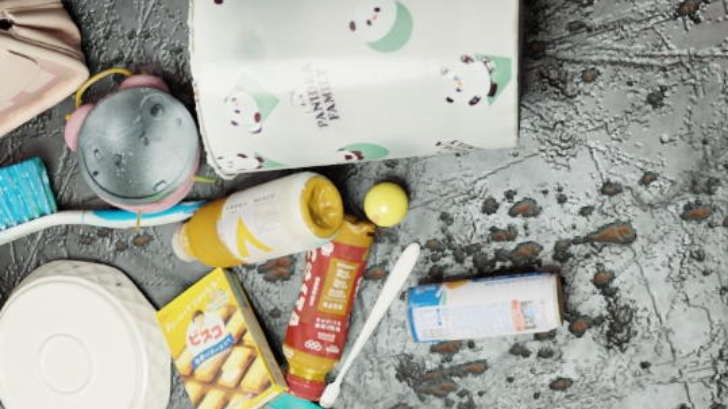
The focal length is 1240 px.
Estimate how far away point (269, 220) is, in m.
1.11
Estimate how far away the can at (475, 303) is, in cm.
111.2
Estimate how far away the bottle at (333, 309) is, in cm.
116.2
